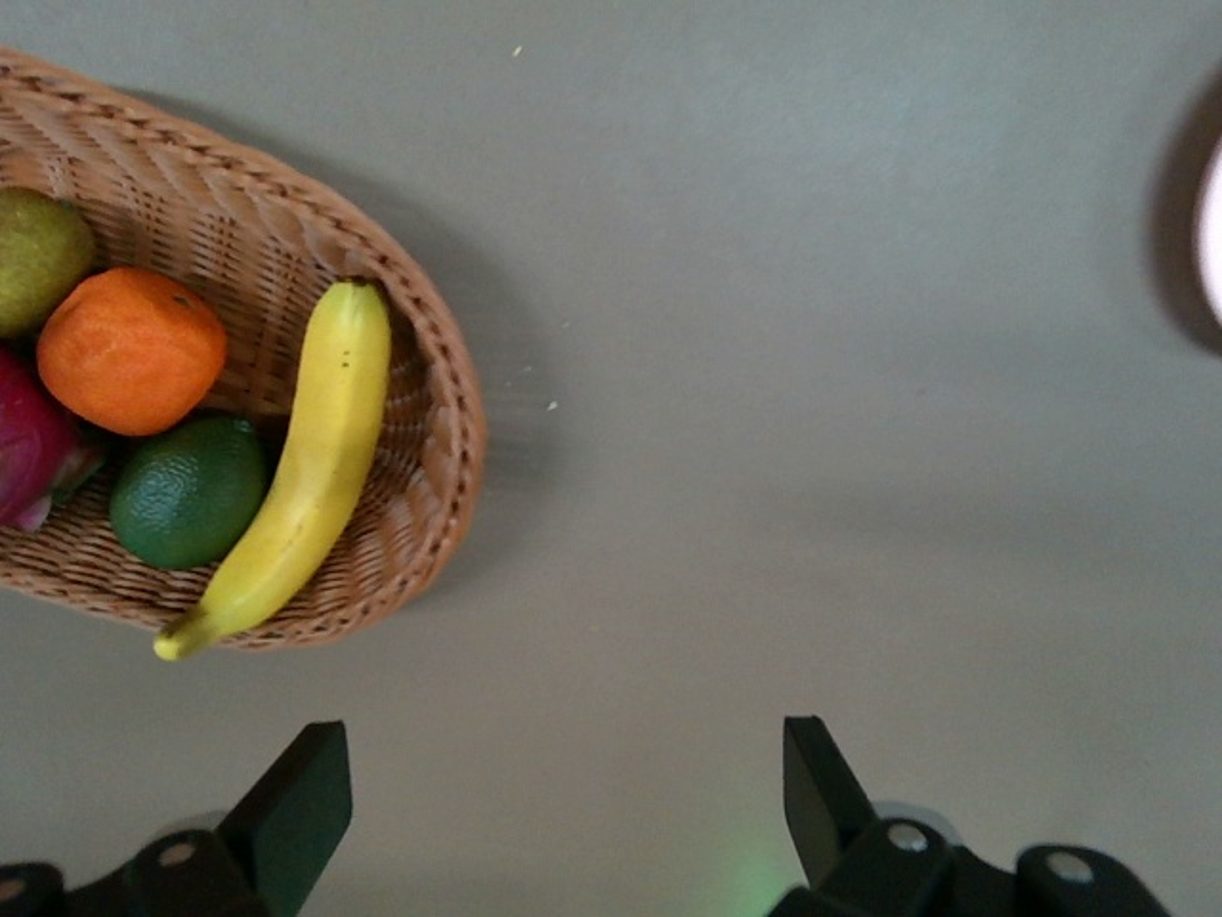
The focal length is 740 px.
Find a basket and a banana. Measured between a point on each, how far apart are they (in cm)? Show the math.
Basket: at (180, 201), depth ≈ 35.1 cm
Banana: at (325, 467), depth ≈ 36.1 cm
Offset in the image plane ≈ 14.4 cm
Depth offset = 36.1 - 35.1 = 1.0 cm
Total distance = √(offset in the image plane² + depth offset²) = √(14.4² + 1.0²) = 14.4 cm
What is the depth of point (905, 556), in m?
0.468
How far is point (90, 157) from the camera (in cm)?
33.5
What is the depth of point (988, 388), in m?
0.431
